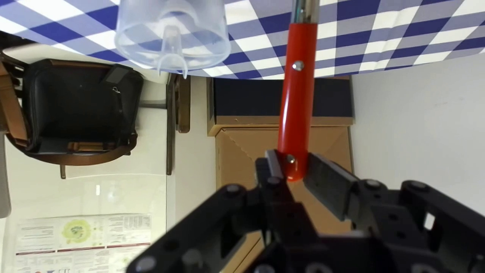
Measured end to end, the red handle located at <297, 99> is approximately 8.7 cm.
The physical width of the red handle located at <297, 99> comes out to 1.7 cm.
In camera coordinates, the red handle located at <297, 99> has a depth of 15.3 cm.
